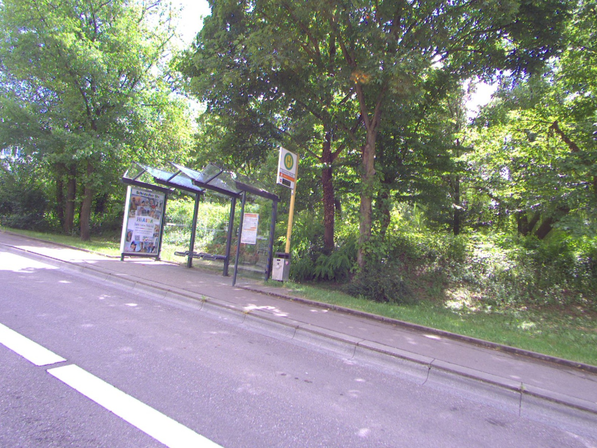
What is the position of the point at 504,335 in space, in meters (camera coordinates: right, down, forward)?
(3.80, 1.98, 6.70)

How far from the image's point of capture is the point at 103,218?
943 inches

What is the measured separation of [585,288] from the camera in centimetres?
1036

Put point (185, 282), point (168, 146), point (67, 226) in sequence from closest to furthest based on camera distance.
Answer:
point (185, 282), point (67, 226), point (168, 146)

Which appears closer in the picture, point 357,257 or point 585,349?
point 585,349

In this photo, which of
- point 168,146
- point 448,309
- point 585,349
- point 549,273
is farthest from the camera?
point 168,146

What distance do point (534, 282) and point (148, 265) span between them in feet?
38.0

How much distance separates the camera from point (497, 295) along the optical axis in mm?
10516

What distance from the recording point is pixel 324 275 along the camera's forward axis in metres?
12.0

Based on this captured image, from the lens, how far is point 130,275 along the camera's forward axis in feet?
27.5

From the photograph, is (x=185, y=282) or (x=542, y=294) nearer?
(x=185, y=282)

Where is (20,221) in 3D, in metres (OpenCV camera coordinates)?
(-14.03, -0.12, 18.81)

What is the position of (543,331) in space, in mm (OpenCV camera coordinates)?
(5423, 2285, 8001)

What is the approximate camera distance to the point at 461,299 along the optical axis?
34.2ft

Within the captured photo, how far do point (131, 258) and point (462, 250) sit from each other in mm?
11457

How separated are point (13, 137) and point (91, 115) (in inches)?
112

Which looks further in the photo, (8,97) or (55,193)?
(55,193)

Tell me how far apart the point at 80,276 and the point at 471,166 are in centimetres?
1127

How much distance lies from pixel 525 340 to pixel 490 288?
469 centimetres

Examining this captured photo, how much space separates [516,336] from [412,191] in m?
5.06

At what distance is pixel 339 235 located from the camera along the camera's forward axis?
53.1 ft

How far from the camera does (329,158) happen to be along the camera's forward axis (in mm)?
13498

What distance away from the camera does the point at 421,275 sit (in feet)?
39.8
